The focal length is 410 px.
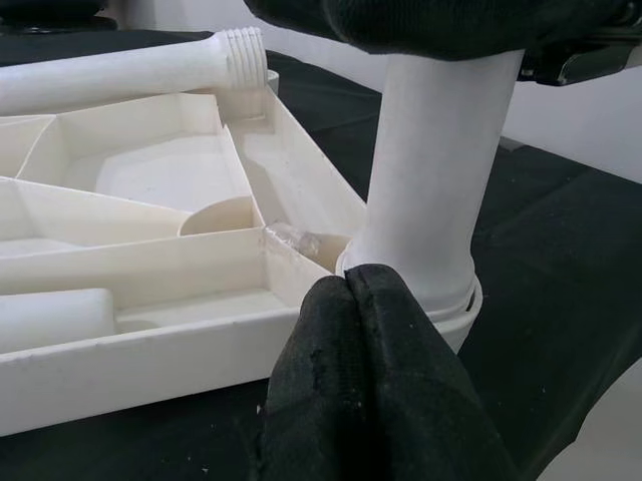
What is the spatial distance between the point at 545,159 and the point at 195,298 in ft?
1.113

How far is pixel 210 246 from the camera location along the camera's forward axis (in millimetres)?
182

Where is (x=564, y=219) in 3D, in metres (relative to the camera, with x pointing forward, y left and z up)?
(0.297, -0.172, 0.017)

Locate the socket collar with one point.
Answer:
[452, 332]

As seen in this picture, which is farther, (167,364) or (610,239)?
(610,239)

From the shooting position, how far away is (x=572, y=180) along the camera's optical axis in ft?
1.143

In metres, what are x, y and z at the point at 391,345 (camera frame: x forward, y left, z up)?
(0.065, -0.010, -0.016)

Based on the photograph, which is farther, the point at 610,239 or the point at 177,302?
the point at 610,239

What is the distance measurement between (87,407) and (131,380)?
0.017 m

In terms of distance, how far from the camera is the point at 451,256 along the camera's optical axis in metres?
0.142

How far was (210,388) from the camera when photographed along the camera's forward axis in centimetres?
15.0

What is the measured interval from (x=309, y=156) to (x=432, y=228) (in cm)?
16.5

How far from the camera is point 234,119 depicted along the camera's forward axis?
1.280 feet

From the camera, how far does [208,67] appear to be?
1.177 ft

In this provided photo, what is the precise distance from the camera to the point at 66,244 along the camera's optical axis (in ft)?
0.730

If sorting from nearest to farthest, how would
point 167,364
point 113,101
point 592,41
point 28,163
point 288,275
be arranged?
point 592,41 < point 167,364 < point 288,275 < point 28,163 < point 113,101

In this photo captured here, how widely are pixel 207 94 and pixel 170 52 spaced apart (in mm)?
44

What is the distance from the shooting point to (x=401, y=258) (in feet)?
0.461
